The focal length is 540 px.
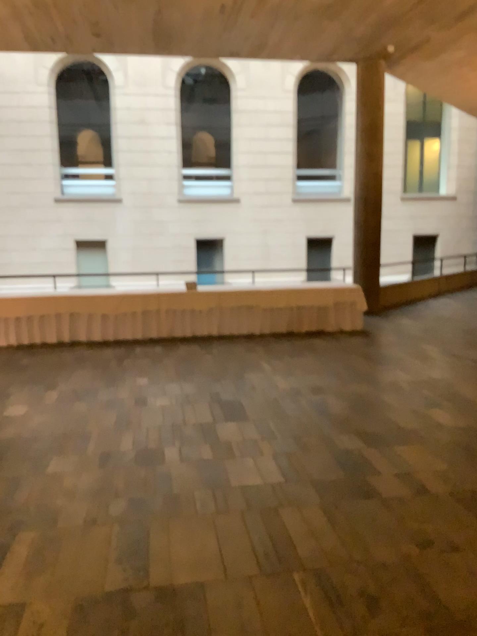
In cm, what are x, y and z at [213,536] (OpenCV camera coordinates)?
(-12, 117, 278)

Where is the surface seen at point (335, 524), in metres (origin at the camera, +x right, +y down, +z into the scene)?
(0.52, 1.14, 2.87)

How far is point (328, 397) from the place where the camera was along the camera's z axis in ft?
16.4

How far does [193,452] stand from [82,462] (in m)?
0.78

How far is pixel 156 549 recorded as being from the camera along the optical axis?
8.81ft

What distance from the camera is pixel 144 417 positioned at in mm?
4637

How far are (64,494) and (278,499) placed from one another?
1302 mm

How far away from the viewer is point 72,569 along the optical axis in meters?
2.55

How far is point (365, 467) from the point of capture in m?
3.55

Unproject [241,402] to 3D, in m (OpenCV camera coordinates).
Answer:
(0.03, 0.85, 4.97)

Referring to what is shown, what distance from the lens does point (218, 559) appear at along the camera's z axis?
8.51 ft

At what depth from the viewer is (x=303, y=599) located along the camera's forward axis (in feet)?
7.61

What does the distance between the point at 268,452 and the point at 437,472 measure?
3.73ft

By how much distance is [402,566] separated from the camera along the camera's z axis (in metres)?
2.51

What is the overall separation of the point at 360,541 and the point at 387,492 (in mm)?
572

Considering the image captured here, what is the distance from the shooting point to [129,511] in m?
3.05
